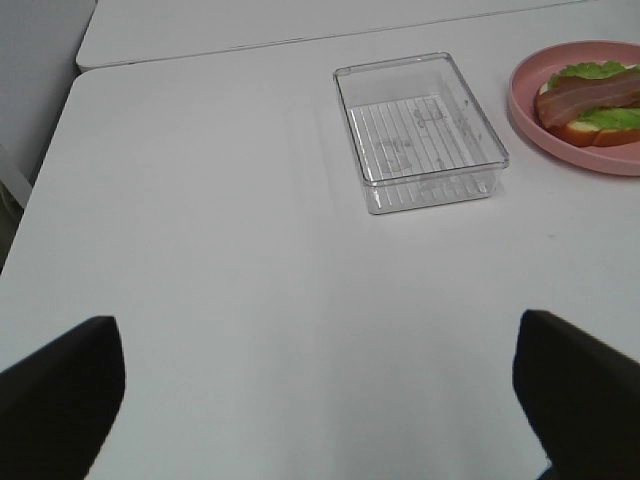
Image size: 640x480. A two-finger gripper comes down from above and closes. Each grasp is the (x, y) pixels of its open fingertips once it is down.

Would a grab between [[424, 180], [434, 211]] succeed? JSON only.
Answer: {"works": true}

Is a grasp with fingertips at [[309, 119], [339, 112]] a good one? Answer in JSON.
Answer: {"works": false, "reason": "finger_hits_object"}

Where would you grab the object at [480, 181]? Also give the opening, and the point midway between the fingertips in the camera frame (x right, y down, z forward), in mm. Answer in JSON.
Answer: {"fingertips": [[438, 116], [490, 112]], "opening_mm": 54, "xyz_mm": [157, -111, 530]}

